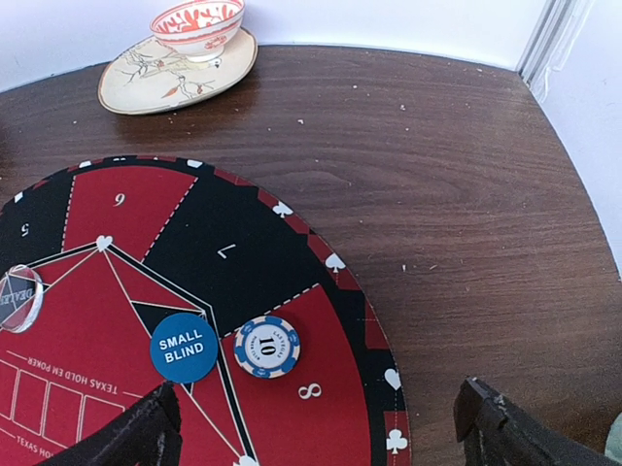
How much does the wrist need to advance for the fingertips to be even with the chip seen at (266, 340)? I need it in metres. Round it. approximately 0.09 m
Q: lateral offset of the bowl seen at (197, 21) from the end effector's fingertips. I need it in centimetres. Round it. left by 16 cm
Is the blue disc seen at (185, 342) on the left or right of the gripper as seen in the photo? left
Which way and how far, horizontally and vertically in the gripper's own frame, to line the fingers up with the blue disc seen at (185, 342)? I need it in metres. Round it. left by 0.09 m / down by 0.06 m
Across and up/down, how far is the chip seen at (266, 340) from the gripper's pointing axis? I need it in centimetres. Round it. left by 3 cm / down by 5 cm
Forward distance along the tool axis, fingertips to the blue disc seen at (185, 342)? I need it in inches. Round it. approximately 4 in
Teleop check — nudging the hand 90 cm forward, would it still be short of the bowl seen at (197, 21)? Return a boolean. false
